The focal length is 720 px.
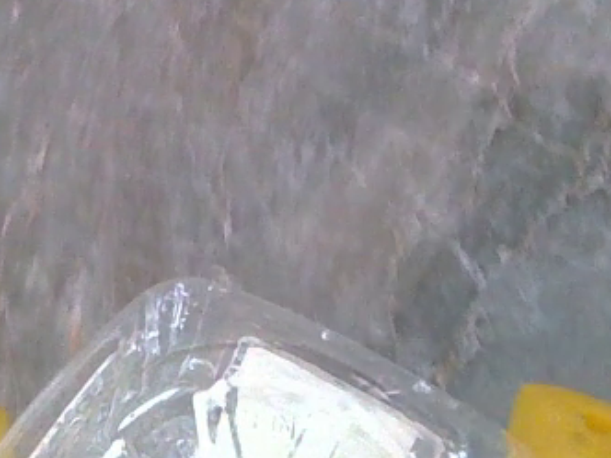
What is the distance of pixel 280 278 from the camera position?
17.5 cm

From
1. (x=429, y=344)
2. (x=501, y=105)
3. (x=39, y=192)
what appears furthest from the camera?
(x=39, y=192)

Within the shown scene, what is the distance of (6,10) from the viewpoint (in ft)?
0.646

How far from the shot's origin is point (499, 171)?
0.140 meters

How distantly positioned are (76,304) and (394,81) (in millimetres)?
126

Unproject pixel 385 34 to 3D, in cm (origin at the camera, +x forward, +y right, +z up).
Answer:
(14.3, 1.6, 3.9)

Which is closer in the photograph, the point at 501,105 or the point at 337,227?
the point at 501,105

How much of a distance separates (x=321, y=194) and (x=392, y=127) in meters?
0.024

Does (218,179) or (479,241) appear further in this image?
(218,179)

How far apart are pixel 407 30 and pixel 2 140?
0.446 ft

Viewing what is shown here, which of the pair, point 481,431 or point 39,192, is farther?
point 39,192

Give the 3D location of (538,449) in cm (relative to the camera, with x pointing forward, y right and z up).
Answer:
(8.7, 2.6, -2.5)

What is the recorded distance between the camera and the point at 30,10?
192 millimetres

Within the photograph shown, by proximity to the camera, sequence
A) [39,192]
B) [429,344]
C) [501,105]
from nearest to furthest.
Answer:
[501,105]
[429,344]
[39,192]

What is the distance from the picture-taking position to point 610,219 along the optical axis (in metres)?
0.133

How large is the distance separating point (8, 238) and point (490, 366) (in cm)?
15.4

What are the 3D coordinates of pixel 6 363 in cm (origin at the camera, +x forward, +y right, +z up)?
(24.7, -10.4, -4.7)

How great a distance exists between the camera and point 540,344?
147 millimetres

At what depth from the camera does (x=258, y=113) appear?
16.4 cm

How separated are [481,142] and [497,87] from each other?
0.44 inches

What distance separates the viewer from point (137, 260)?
7.81 inches

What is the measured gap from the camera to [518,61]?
0.132 m

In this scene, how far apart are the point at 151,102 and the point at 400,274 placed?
0.248 feet
